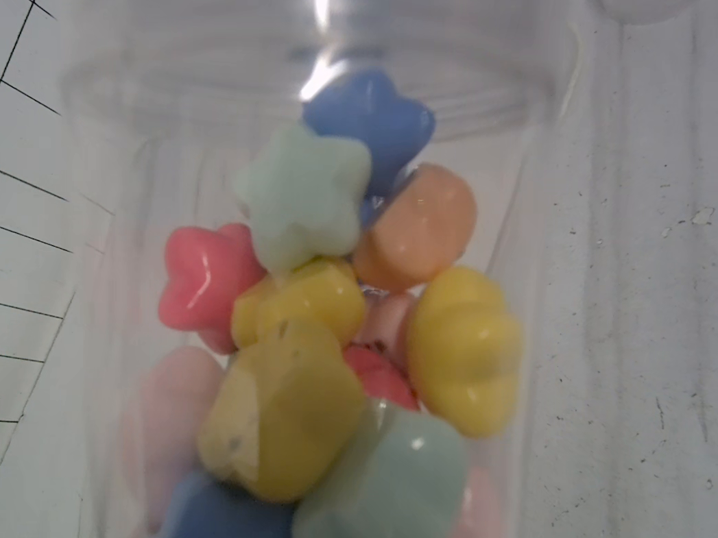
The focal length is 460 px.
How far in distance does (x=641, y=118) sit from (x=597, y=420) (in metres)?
0.148

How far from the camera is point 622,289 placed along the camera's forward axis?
247 mm

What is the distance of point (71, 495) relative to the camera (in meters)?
0.386

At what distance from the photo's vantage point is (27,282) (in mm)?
483

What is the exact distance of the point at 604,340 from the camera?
9.60 inches

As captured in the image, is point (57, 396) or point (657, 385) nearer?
point (657, 385)

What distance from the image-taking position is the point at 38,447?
427 millimetres

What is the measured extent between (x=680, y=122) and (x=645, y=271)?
7.4 cm

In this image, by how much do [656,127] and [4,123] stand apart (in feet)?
1.755

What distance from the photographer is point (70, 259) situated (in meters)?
0.513

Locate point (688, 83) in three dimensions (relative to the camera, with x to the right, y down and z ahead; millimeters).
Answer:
(163, -87, 261)

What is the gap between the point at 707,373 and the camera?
0.223m

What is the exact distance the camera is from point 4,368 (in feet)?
1.597

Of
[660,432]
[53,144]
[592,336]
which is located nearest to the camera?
[660,432]

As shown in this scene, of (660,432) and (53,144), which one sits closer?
(660,432)

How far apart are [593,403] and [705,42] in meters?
0.180

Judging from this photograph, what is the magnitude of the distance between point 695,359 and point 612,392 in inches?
1.41

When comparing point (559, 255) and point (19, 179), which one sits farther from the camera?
point (19, 179)

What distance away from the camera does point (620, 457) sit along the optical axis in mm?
227

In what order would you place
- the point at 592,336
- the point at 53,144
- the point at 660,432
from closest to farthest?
1. the point at 660,432
2. the point at 592,336
3. the point at 53,144

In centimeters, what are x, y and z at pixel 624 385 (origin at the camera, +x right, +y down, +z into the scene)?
(12.4, 5.3, 23.5)

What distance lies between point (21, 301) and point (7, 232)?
0.256 ft

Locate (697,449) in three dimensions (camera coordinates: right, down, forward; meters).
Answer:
(0.144, 0.075, 0.216)
